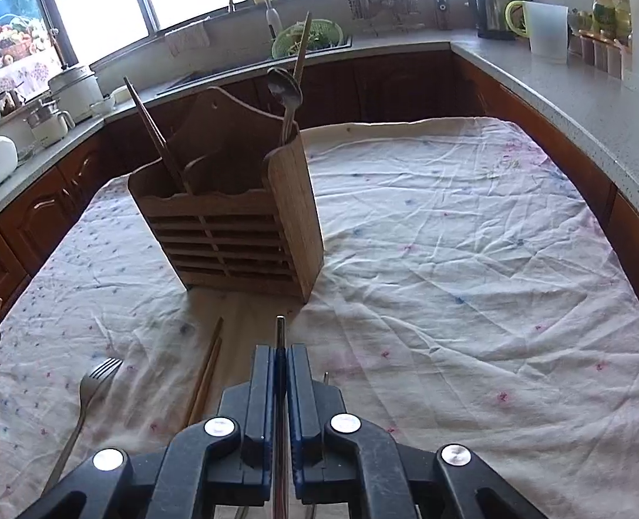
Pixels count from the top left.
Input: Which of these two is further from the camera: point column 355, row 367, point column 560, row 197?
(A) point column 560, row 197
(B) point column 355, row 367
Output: A
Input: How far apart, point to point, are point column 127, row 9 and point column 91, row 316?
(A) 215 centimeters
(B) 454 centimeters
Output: A
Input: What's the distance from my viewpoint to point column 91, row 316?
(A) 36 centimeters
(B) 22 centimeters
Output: A
